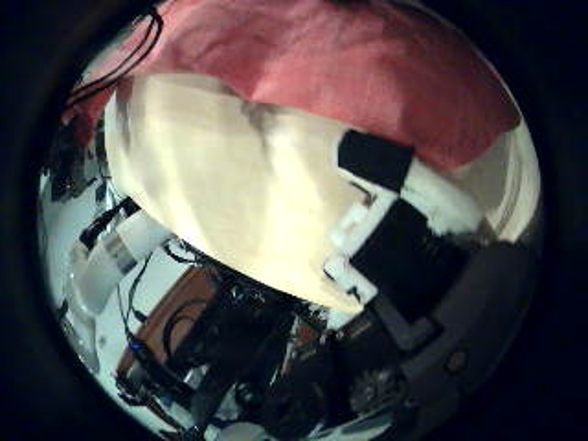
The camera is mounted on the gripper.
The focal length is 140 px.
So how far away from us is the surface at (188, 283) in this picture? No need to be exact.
112 cm

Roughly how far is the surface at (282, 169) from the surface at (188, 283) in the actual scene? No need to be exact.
162 cm

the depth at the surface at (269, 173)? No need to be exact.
7 cm

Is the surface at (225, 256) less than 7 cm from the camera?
no

